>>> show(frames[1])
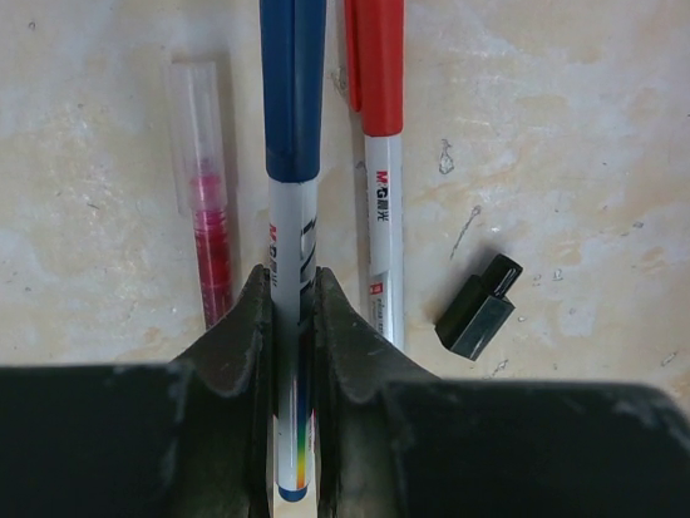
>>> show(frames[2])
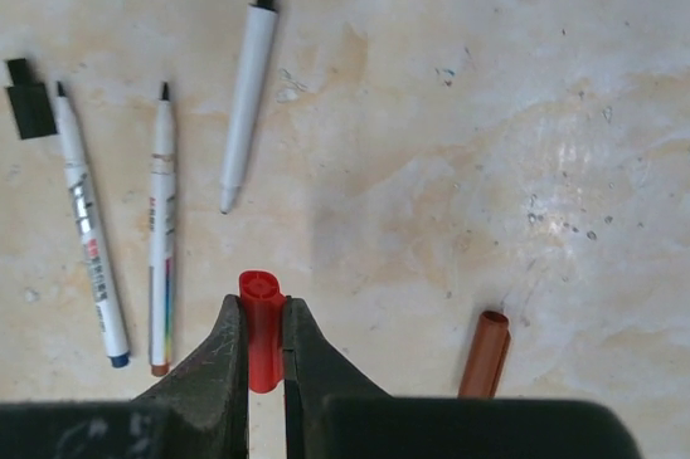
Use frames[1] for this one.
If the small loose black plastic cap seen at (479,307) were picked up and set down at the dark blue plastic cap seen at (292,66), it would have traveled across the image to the left.
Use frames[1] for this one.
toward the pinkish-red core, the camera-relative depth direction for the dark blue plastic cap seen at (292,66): farther
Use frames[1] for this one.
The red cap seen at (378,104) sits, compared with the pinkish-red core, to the right in the photo.
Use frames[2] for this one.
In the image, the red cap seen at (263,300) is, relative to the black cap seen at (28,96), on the right.
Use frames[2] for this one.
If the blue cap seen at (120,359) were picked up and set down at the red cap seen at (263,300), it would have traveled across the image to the right.
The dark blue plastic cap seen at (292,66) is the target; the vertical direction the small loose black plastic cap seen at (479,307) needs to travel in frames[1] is up.
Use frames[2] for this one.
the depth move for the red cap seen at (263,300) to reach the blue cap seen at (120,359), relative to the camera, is farther
